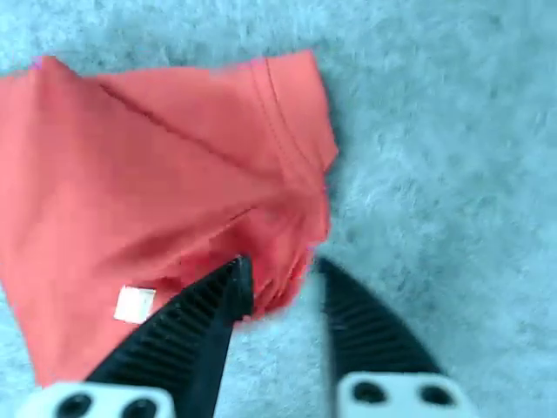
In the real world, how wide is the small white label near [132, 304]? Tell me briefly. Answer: roughly 16 mm
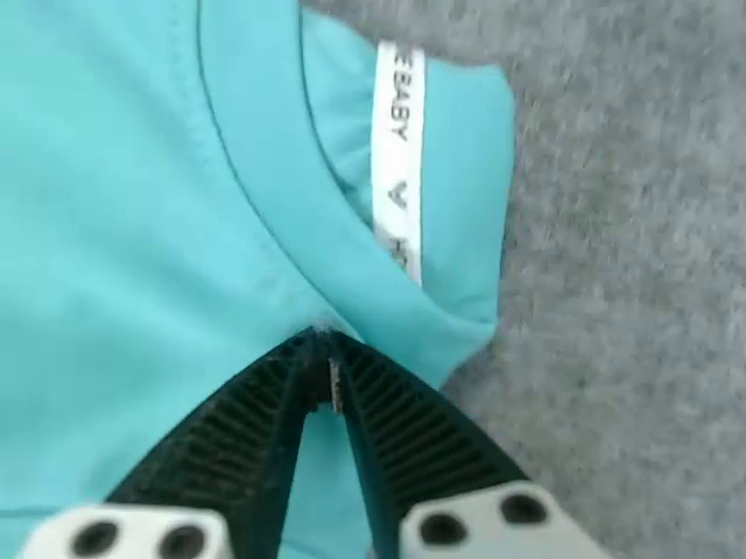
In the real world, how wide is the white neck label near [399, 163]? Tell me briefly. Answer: roughly 13 mm
